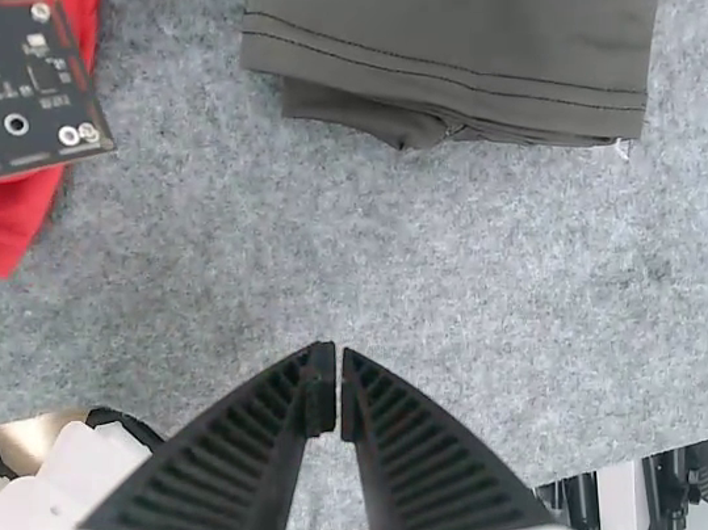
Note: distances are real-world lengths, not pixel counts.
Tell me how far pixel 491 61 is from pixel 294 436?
171 millimetres

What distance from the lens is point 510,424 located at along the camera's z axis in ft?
0.95

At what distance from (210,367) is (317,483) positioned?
2.99 inches

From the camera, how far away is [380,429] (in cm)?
10.5

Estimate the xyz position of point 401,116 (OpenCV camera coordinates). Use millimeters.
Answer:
(18, -57, 227)

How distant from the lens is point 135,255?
0.793 feet

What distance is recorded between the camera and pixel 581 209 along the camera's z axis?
0.901ft

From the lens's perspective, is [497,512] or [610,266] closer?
[497,512]

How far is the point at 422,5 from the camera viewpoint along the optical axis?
221 millimetres

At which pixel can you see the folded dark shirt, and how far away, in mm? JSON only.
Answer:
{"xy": [456, 26], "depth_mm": 223}

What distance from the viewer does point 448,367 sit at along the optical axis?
27.9 centimetres

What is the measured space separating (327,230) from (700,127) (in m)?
0.18

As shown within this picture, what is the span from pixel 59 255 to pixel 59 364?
0.04 meters

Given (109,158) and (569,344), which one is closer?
(109,158)

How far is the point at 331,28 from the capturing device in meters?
0.21

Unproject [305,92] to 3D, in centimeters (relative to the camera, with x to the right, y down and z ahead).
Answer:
(-1.8, -6.5, 22.3)

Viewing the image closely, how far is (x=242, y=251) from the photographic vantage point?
0.25 metres

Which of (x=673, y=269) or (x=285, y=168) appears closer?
(x=285, y=168)
